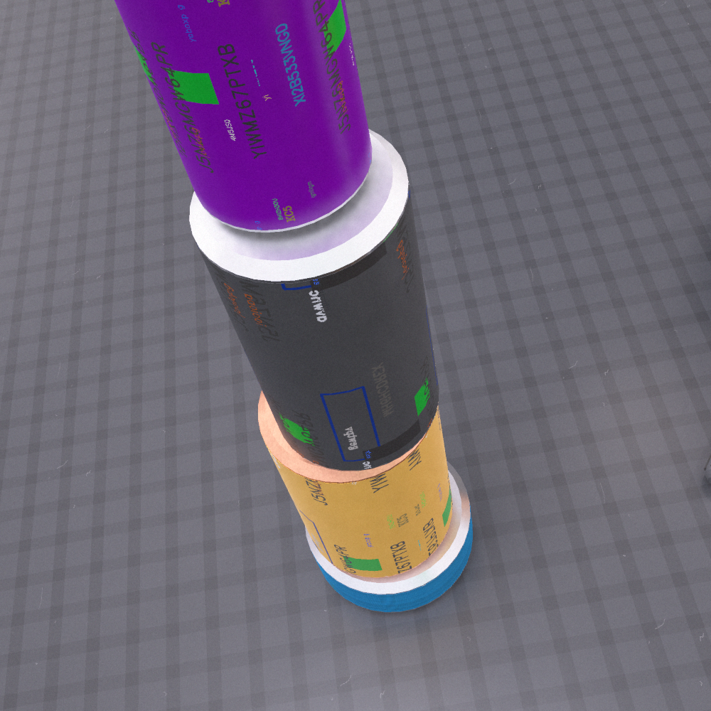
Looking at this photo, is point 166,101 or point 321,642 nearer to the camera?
point 166,101

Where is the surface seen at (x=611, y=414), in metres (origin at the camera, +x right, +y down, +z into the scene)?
(0.144, 0.033, 0.502)

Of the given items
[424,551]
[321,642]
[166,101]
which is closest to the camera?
[166,101]

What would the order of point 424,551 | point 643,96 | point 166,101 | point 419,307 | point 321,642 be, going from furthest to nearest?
1. point 643,96
2. point 321,642
3. point 424,551
4. point 419,307
5. point 166,101

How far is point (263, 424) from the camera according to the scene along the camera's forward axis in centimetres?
36.4

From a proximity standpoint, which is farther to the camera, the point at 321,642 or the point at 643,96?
the point at 643,96

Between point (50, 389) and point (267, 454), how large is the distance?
0.16 meters

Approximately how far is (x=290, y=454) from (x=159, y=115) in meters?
0.45

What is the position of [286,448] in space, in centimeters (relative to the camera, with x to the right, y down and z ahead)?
(-2.7, 3.7, 35.3)

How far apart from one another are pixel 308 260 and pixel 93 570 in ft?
1.05

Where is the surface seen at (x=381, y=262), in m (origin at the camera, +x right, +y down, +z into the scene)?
(0.007, -0.026, 0.255)

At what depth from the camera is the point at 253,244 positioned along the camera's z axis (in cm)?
25.0

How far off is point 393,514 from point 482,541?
0.11 metres

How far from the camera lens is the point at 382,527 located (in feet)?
1.25

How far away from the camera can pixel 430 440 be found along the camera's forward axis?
361 mm

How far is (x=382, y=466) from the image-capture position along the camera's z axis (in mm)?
345

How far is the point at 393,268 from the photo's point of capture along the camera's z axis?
0.859 ft

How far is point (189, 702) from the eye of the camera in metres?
0.45

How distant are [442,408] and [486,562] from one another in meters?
0.10

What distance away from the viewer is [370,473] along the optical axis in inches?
13.57

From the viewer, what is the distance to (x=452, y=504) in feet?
1.45

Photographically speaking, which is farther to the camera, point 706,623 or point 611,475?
point 611,475

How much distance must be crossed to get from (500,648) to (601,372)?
171mm
